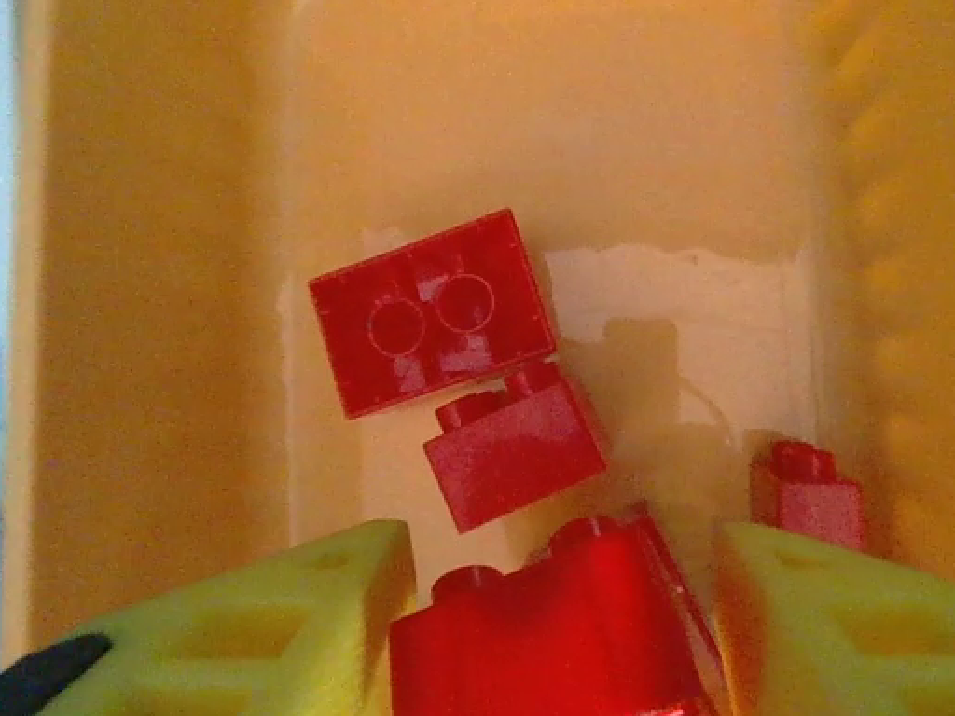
How far does the camera sit from the held red brick (cm)? Format: JSON -> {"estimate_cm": 8.7}
how far up or down should you move the gripper, in its own frame, to line up on the orange-yellow tray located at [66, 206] (cm)? Format: JSON Use signs: + is up. -> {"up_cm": 2.8}
Gripper-to-held red brick alignment offset, please. Answer in cm. Format: JSON Count right and up as positive. -> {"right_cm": -0.2, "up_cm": -0.4}
If the gripper moves 4 centimeters in the direction it points, is it still short of the orange-yellow tray, or not? Format: JSON -> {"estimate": true}
Under 3 centimeters from my fingertips to the upturned red lego? Format: JSON -> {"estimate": false}
